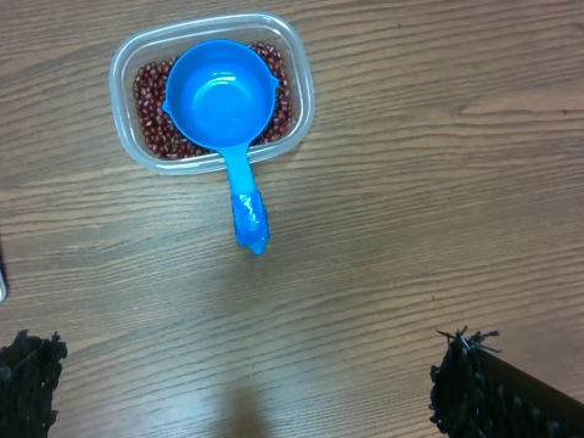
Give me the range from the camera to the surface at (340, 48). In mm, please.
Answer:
393 millimetres.
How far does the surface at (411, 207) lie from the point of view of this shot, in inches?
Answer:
16.3 inches.
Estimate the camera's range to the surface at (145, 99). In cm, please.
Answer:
32.5 centimetres.
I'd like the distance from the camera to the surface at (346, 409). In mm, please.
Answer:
419 millimetres.
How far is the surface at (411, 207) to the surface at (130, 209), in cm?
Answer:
28.1 centimetres.
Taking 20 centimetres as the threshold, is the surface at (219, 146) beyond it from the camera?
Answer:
Yes.
